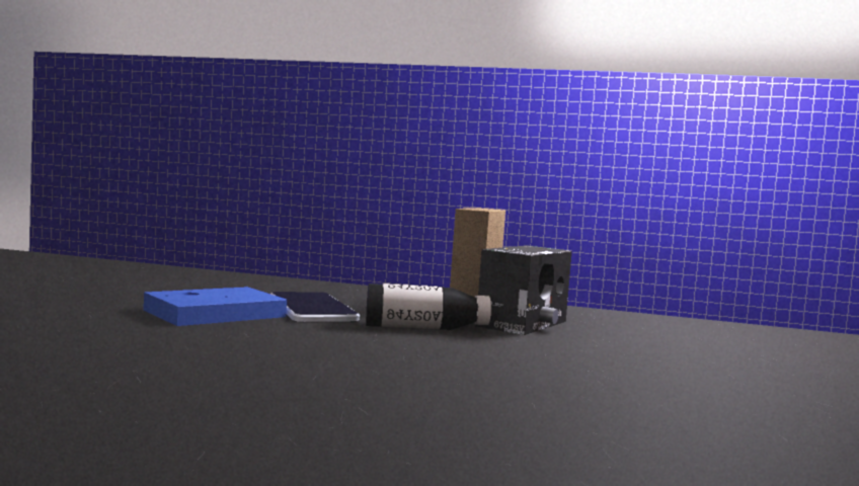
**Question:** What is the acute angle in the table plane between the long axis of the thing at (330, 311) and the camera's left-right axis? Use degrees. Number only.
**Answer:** 67

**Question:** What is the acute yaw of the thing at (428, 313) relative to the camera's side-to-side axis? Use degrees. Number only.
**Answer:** 6

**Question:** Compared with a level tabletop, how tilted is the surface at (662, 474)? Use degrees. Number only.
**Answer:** 0

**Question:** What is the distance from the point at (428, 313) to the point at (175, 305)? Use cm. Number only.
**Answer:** 24.0

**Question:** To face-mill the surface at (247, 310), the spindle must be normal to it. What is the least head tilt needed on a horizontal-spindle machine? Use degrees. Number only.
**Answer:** 0

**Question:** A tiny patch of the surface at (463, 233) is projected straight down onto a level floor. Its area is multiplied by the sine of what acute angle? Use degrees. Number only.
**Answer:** 0

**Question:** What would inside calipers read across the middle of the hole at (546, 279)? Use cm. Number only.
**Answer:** 4.1

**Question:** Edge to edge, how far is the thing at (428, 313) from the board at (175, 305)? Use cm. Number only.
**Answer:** 8.2

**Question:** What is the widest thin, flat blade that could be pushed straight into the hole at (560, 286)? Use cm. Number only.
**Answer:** 2.3

